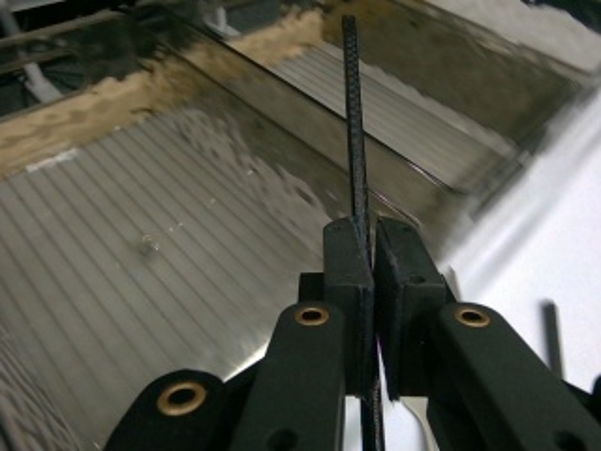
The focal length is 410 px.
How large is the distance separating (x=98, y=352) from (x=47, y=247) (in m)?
0.082

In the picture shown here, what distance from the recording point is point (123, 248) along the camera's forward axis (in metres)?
0.252

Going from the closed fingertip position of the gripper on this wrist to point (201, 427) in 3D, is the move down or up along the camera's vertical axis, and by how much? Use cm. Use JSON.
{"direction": "down", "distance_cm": 1.8}

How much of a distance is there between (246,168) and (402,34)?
0.625ft

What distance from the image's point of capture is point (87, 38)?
28.0 centimetres

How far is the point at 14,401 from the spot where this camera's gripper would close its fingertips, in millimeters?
136

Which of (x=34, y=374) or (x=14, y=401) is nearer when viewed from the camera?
(x=14, y=401)

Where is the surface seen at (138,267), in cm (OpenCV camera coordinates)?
(-9.4, 2.5, 24.4)

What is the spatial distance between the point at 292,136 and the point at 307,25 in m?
0.244

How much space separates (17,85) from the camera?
270 millimetres

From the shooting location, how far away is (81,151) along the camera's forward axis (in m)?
0.304

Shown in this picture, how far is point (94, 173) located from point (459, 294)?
0.834 feet

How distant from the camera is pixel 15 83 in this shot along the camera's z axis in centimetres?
26.9

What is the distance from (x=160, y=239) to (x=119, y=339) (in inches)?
2.53

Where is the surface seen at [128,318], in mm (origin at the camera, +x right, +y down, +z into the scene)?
(-91, 50, 224)

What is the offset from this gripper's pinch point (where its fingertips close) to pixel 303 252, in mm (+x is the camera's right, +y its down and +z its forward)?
(-16, 9, 140)

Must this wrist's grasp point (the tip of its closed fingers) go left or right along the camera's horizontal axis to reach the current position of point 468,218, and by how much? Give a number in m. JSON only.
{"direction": "right", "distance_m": 0.081}

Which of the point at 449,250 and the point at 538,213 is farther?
the point at 538,213

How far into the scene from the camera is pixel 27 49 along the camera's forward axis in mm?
263

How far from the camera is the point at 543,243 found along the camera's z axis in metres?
0.268

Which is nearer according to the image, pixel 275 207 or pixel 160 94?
pixel 275 207

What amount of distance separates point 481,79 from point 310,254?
19.7 cm

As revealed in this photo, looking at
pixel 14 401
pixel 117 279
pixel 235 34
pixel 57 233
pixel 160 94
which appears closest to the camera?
pixel 14 401

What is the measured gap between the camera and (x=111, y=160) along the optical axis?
0.979 ft

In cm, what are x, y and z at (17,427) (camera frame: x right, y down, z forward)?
(-8.8, 6.3, 13.4)

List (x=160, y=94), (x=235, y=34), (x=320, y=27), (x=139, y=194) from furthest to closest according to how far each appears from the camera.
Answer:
(x=320, y=27), (x=235, y=34), (x=160, y=94), (x=139, y=194)

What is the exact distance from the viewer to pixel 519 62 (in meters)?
0.282
